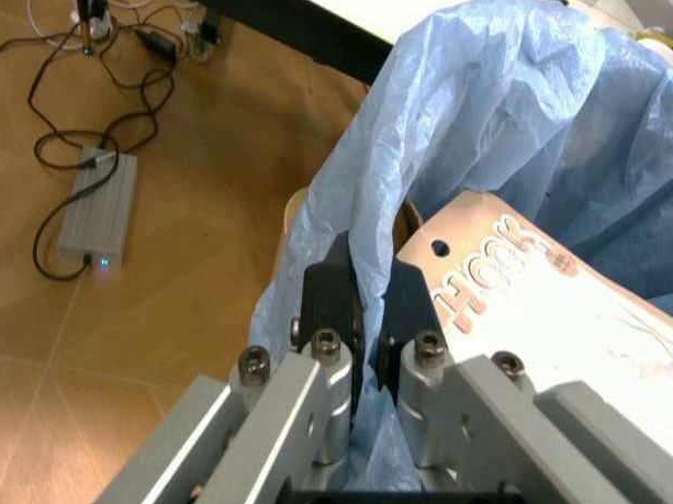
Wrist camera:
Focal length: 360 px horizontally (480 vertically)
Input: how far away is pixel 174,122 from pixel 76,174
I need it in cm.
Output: 33.4 cm
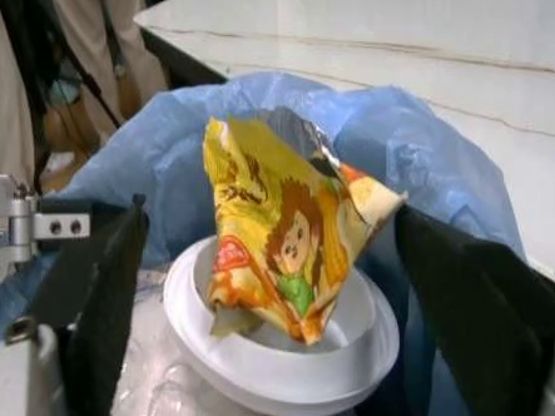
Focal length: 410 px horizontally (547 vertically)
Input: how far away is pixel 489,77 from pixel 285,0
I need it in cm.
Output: 36.5 cm
